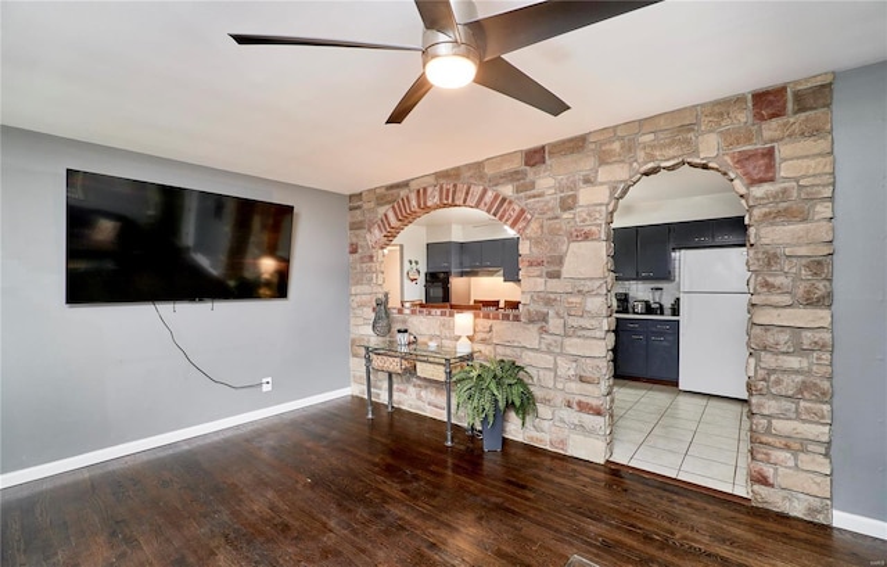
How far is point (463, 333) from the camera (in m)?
3.47
